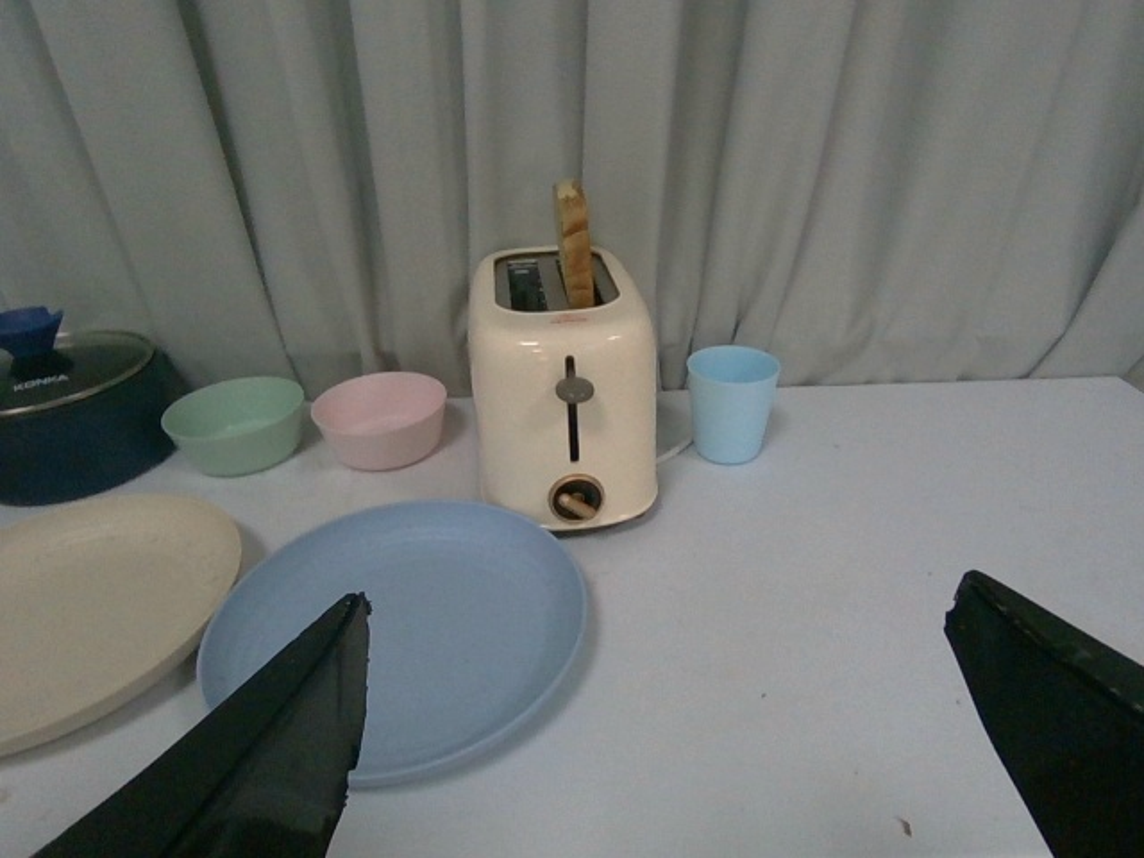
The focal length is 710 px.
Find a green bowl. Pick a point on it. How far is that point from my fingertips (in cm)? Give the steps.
Where the fingertips would meet: pixel (628, 597), depth ~ 10.0 cm
Green bowl: pixel (227, 412), depth ~ 66.9 cm
Forward = object depth - fingertip depth = 66.9 - 10.0 = 56.9 cm
Right of the fingertips ~ -33.4 cm
Down from the fingertips ~ -4.7 cm
Straight-line distance = sqrt(forward**2 + right**2 + down**2) = sqrt(56.9**2 + (-33.4)**2 + (-4.7)**2) = 66.1 cm
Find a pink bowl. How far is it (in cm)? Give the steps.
Pixel: (347, 412)
Edge pixels: (315, 420), (442, 420)
Size in pixels = 442 - 315 = 127 px
Physical size ~ 11.5 cm
Distance from the camera = focal length * physical size / size in pixels = 710 * 11.5 / 127 = 64.3 cm
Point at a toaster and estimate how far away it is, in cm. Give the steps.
Pixel: (565, 383)
Edge pixels: (475, 393), (657, 382)
Size in pixels = sqrt((657 - 475)**2 + (393 - 382)**2) = 182 px
Physical size ~ 12.6 cm
Distance from the camera = focal length * physical size / size in pixels = 710 * 12.6 / 182 = 49.2 cm
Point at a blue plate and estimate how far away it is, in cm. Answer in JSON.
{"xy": [478, 597], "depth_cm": 47.6}
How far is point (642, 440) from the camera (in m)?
0.51
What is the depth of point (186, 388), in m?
0.70
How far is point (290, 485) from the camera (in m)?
0.60
